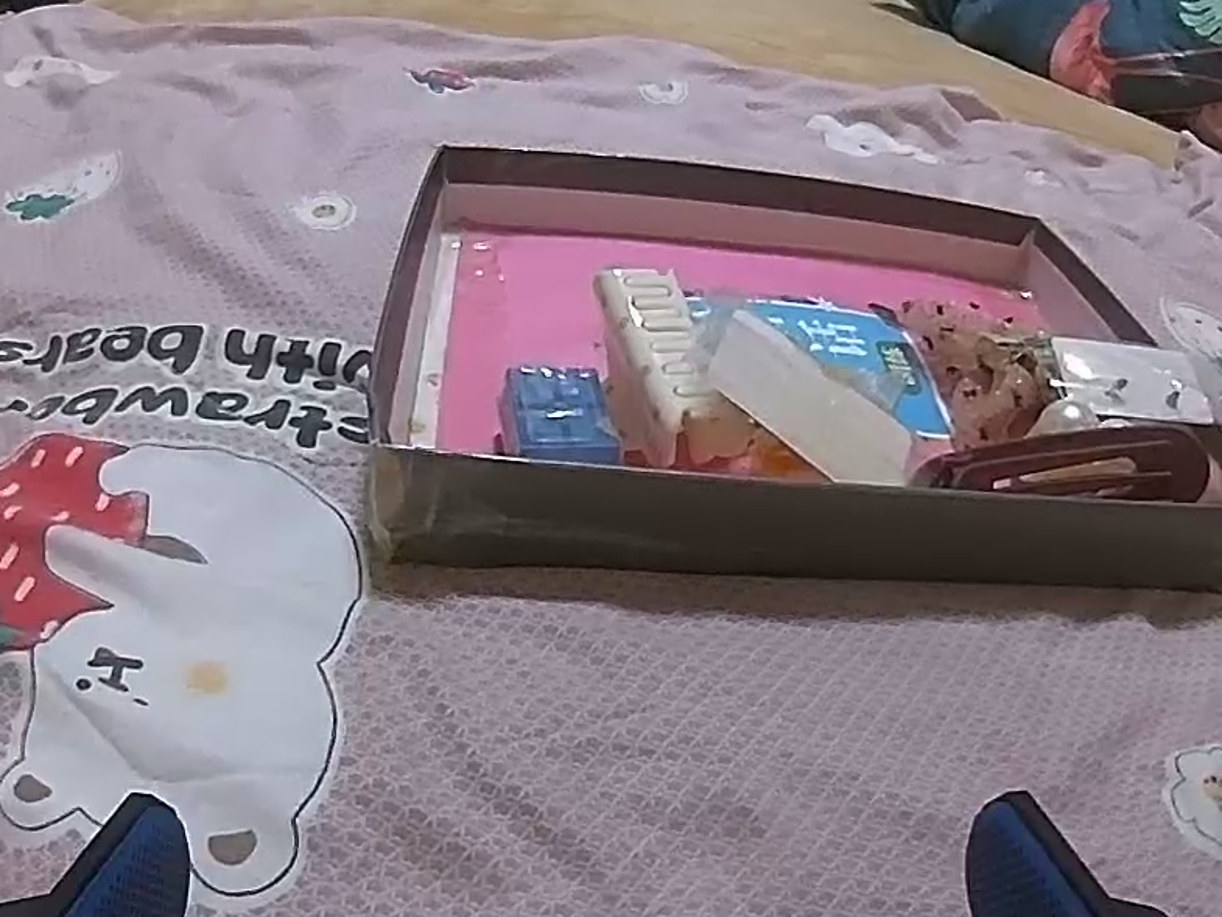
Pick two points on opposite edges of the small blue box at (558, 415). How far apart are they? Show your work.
Real size ≈ 3.1 cm
Endpoints: (500, 413), (607, 417)
Apparent size = √((607 - 500)² + (417 - 413)²) = 107 px
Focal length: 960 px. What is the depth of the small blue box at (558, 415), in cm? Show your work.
Depth = focal length × real size / apparent size = 960 × 3.1 / 107 = 27.8 cm
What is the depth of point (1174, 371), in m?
0.320
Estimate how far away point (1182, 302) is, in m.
0.444
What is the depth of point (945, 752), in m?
0.223
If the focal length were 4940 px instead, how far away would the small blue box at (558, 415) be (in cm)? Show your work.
Depth = focal length × real size / apparent size = 4940 × 3.1 / 107 = 143.1 cm
